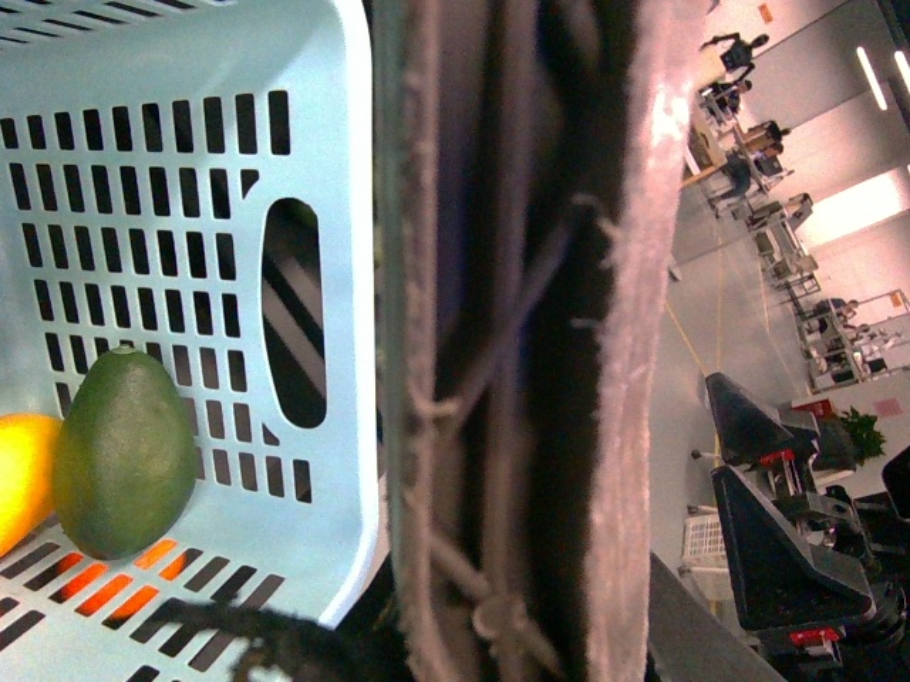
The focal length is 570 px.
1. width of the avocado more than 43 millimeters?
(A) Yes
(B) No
(A)
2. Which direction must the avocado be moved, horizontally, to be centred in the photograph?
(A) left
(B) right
(B)
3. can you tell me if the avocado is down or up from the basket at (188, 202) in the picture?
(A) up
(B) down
(B)
